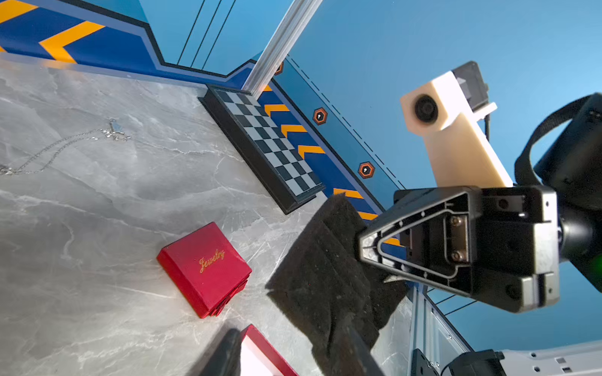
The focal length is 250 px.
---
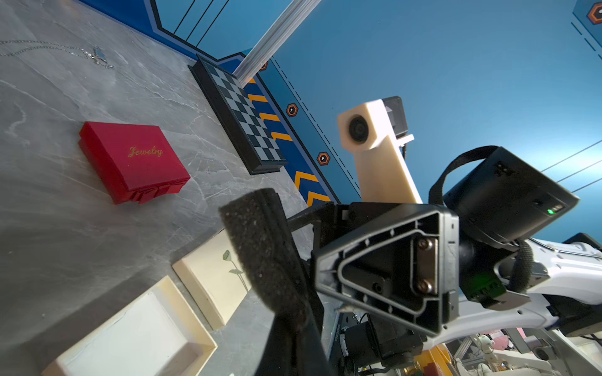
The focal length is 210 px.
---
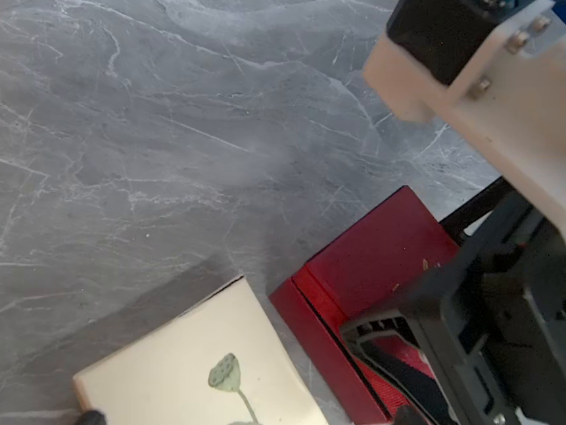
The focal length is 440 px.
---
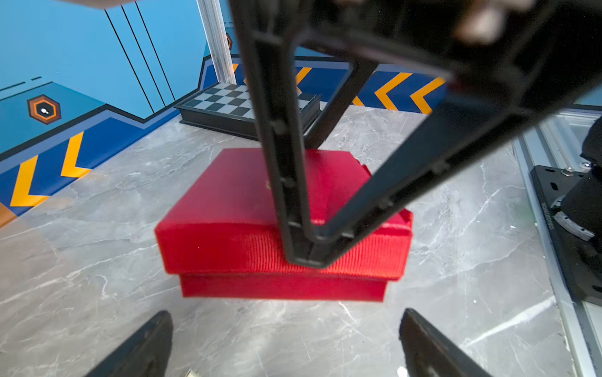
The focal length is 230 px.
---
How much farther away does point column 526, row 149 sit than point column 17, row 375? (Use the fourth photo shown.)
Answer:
Approx. 20.5 cm.
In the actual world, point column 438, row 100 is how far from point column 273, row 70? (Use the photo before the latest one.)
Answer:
Approx. 21.4 cm.
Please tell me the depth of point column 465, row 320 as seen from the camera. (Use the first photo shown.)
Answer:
Approx. 67.4 cm.
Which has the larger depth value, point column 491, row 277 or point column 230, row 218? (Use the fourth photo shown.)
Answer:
Point column 491, row 277.
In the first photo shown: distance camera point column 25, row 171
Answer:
Approx. 25.3 cm.
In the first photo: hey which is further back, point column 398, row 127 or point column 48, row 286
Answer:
Point column 398, row 127.
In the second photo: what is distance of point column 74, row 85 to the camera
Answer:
Approx. 27.3 cm.
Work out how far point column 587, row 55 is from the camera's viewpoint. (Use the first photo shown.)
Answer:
Approx. 50.4 cm.
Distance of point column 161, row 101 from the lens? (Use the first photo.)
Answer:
Approx. 46.8 cm.
